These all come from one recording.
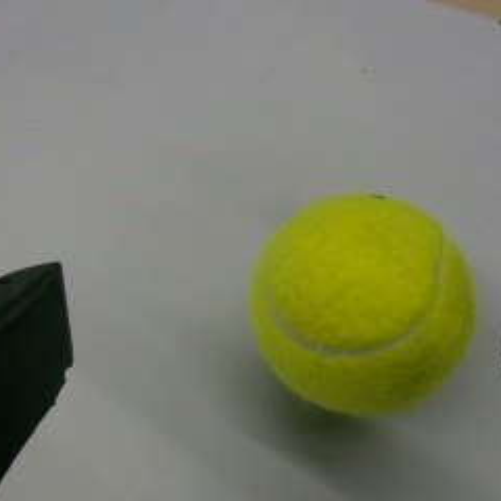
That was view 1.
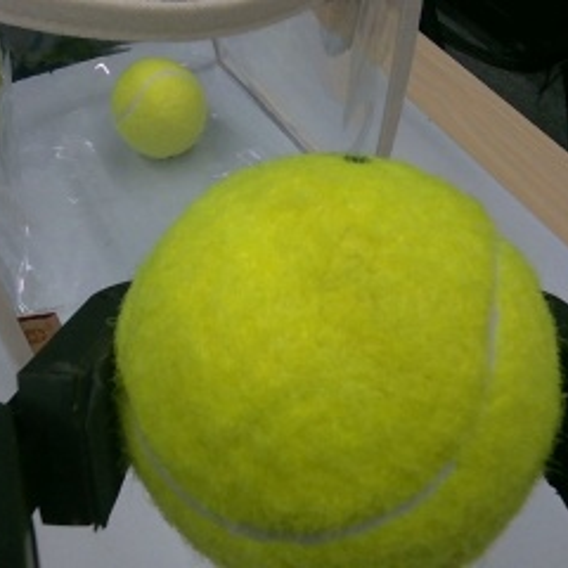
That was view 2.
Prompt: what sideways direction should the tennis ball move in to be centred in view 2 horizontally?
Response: right

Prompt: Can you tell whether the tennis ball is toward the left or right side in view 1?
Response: right

